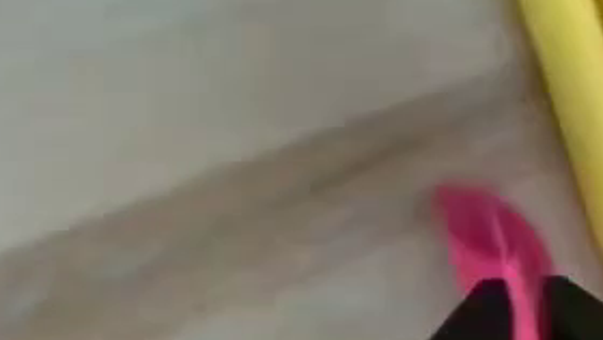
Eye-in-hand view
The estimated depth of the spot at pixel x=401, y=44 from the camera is one hundred twenty-three millimetres.
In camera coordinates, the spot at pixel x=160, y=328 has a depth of one hundred thirty-six millimetres.
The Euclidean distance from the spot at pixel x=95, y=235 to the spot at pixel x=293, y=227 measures thirty-four millimetres.
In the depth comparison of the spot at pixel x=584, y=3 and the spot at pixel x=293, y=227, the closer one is the spot at pixel x=584, y=3.
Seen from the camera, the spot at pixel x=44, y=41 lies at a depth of one hundred twenty-five millimetres.
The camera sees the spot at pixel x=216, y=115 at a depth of one hundred twenty-seven millimetres.
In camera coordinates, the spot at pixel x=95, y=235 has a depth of one hundred thirty-two millimetres.
